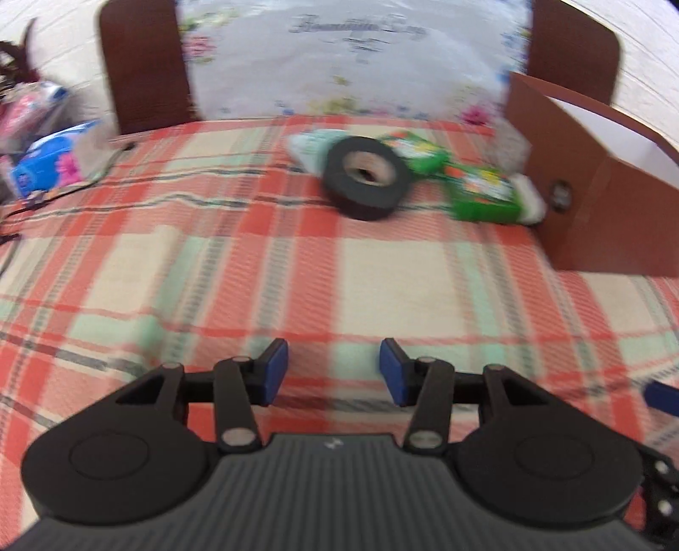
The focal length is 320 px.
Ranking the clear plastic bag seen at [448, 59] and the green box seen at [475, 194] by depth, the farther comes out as the clear plastic bag.
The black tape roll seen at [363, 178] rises 3.4 cm from the table.
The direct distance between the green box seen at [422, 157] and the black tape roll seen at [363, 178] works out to 7.1 cm.
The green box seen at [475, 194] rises 2.2 cm from the table.
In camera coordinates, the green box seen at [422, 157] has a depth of 26.1 cm.
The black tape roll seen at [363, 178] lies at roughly 23.4 cm from the camera.
